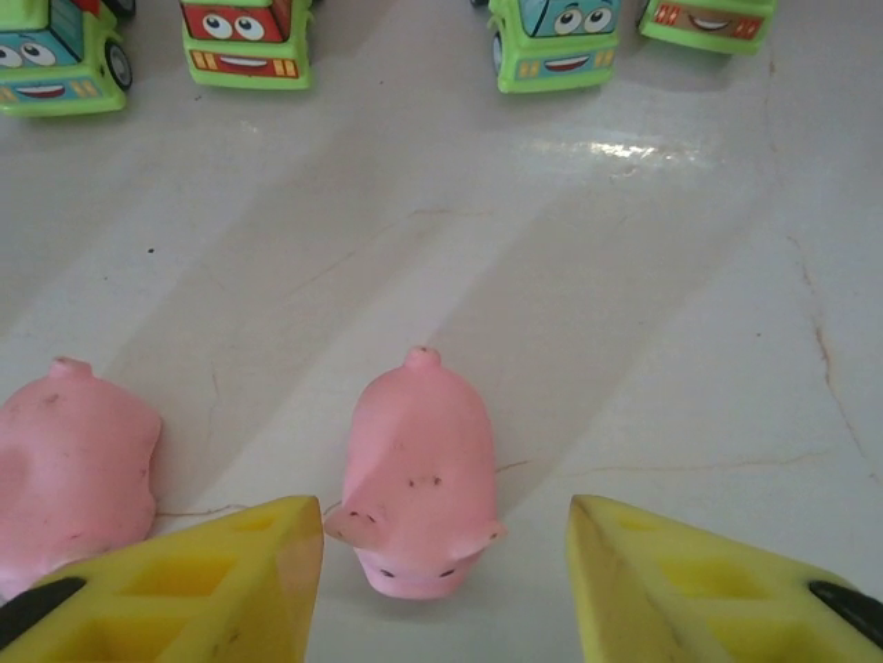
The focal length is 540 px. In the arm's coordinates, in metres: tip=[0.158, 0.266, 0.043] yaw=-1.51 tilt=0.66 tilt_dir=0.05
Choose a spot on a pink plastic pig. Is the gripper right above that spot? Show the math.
Pink plastic pig: at (77, 438)
Where the gripper would land: (446, 521)
Offset right in the picture ~ -0.070 m
Offset up in the picture ~ 0.013 m
Picture right, in the arm's axes = (cos(yaw), sin(yaw)) = (cos(-1.51), sin(-1.51)) = (0.061, -0.998)
Picture up, in the arm's axes = (-sin(yaw), cos(yaw)) = (0.998, 0.061)
Move = offset right * picture right + offset up * picture up = -0.070 * (0.061, -0.998) + 0.013 * (0.998, 0.061) = (0.009, 0.071) m
Goal = tip + move = (0.158, 0.266) + (0.009, 0.071) = (0.167, 0.337) m
Length of the move = sqrt(0.009**2 + 0.071**2) = 0.072 m
Lined up (within 0.02 m)? 0.072 >= 0.02, so no
